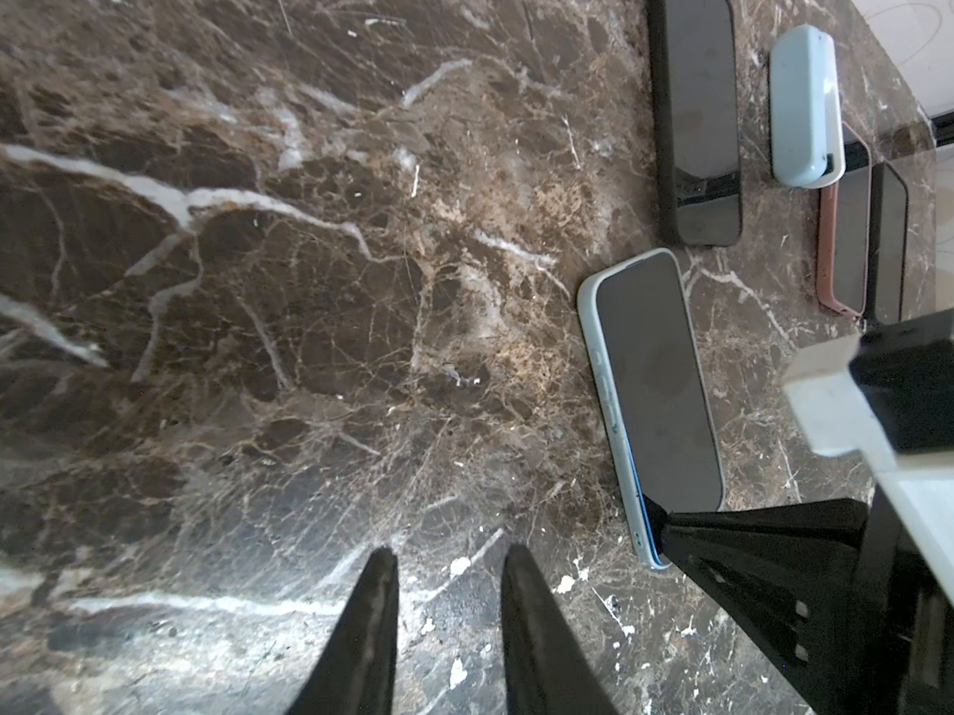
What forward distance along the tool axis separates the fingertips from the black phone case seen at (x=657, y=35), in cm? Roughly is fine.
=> That'd be 23 cm.
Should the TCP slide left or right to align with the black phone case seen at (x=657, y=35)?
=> Pretty sure it's right.
